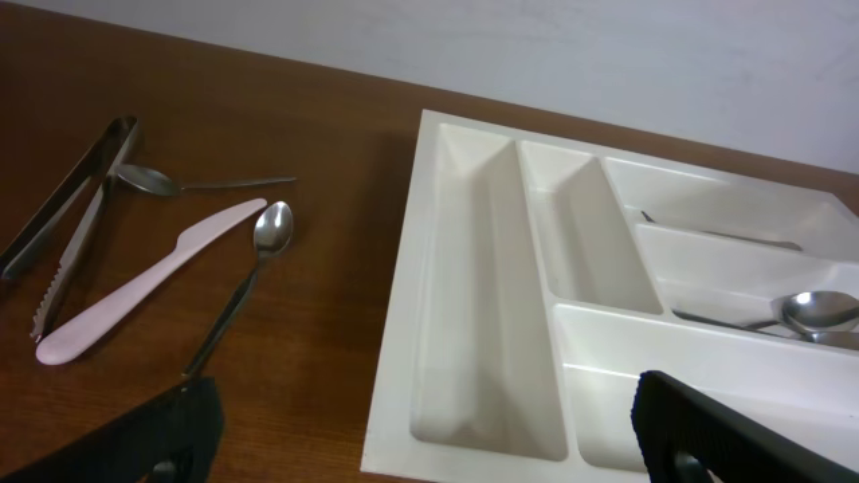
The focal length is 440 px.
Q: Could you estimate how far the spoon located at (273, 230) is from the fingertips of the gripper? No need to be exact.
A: around 24 centimeters
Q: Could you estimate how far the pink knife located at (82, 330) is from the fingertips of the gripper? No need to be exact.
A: around 23 centimeters
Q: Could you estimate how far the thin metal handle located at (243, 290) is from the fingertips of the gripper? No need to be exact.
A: around 22 centimeters
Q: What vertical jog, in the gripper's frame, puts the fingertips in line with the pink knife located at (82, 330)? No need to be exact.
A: down 7 centimeters
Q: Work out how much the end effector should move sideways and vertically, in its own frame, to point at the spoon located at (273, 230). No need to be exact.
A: left 11 centimeters, then down 6 centimeters
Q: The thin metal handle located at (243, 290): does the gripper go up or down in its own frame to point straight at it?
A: down
